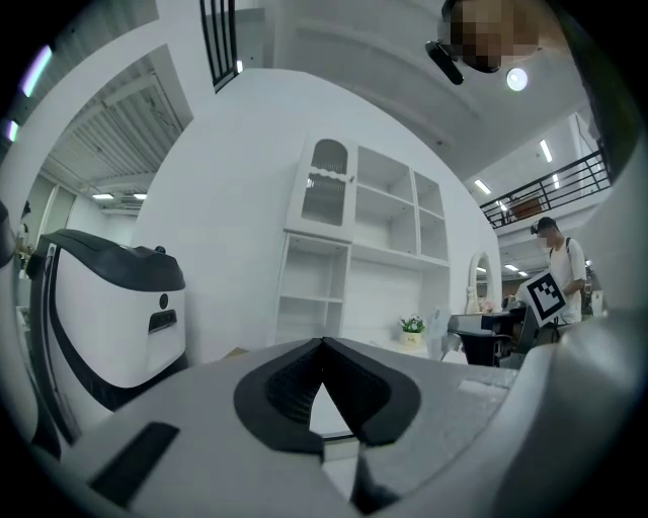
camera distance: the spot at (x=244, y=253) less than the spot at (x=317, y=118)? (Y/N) Y.
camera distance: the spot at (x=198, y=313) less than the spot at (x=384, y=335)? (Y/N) Y.
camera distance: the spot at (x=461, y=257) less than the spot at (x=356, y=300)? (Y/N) N.
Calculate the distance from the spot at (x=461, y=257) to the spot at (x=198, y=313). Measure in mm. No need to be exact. Around 2134 mm, point to point.
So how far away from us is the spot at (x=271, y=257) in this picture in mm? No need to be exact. The camera is 819 mm from the spot at (x=271, y=257).
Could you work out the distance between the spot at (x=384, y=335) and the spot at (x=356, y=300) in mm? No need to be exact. Somewhere around 306 mm.
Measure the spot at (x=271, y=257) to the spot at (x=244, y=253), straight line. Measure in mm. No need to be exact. Roughly 156 mm.
